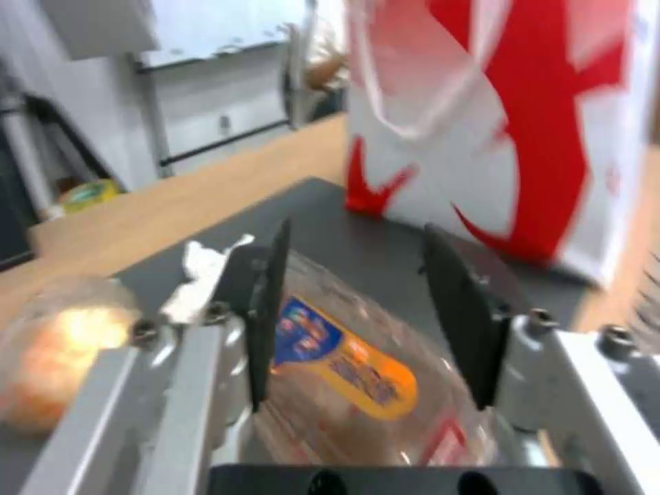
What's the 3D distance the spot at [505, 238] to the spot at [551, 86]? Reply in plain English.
Measured in 3D, the distance from the spot at [505, 238] to the spot at [551, 86] is 10.9 cm.
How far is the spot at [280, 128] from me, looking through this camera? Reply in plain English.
The distance from the camera to the spot at [280, 128] is 337.7 cm.
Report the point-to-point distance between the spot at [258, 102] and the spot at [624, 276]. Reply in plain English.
The actual distance between the spot at [258, 102] and the spot at [624, 276] is close to 321.1 cm.
